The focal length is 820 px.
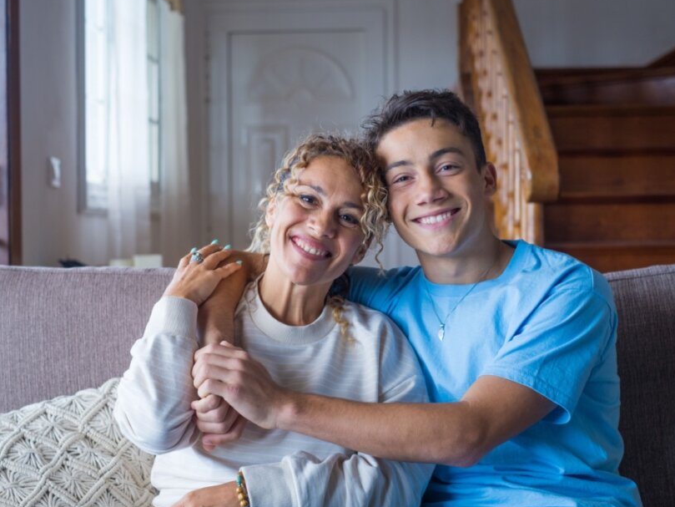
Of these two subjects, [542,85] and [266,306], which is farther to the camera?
[542,85]

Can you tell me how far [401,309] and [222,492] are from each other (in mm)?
488

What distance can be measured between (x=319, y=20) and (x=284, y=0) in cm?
27

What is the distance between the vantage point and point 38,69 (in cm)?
289

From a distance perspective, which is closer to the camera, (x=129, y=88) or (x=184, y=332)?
(x=184, y=332)

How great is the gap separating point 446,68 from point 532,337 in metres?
4.34

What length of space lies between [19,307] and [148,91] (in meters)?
2.80

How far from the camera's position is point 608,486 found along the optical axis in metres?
1.35

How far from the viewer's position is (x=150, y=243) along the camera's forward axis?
425cm

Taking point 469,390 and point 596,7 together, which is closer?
point 469,390

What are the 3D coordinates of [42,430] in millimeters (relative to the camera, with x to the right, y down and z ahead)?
(-557, 334, 1527)

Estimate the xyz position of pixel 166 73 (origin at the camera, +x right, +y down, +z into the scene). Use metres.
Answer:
(-0.95, -1.00, 4.52)

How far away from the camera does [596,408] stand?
1.39 meters

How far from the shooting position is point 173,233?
178 inches

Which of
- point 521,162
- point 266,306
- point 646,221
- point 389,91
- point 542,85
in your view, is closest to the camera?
point 266,306

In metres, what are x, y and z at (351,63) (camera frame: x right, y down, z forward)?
(0.09, -1.26, 5.43)

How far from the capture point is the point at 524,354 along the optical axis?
127 centimetres

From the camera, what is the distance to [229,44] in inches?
214

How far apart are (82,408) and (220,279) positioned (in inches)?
15.1

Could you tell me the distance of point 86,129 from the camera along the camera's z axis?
3460 millimetres

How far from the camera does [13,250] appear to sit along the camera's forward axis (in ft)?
8.69

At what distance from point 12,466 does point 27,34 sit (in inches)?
70.7

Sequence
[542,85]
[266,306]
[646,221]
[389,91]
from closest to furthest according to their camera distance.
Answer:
[266,306] → [646,221] → [542,85] → [389,91]
